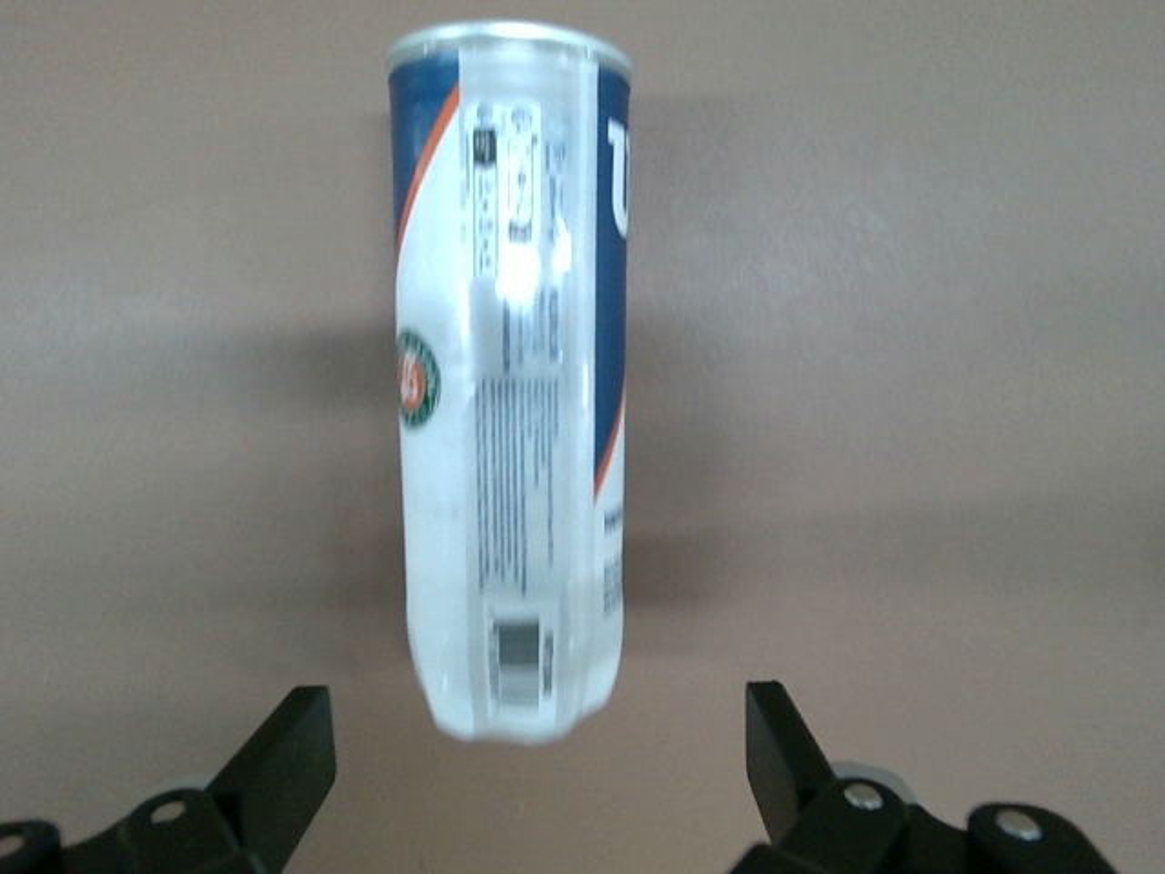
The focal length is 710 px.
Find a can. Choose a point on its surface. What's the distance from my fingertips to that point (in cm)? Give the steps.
Where the fingertips would meet: at (540, 696), depth ≈ 16.4 cm
Can: at (512, 392), depth ≈ 19.4 cm
Ahead = object depth − fingertip depth = 19.4 − 16.4 = 3.0 cm
Right of the fingertips ≈ -1.0 cm
Down from the fingertips ≈ -7.3 cm
Distance = √(ahead² + right² + down²) = √(3.0² + (-1.0)² + (-7.3)²) = 8.0 cm
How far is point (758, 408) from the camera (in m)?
0.270
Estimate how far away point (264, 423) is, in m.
0.281
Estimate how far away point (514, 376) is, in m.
0.193
